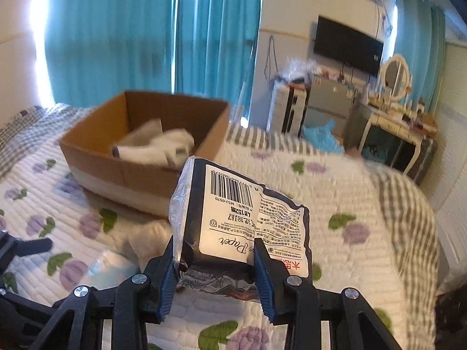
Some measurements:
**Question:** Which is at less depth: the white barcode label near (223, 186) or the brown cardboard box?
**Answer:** the white barcode label

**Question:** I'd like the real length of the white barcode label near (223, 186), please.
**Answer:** 2.7 cm

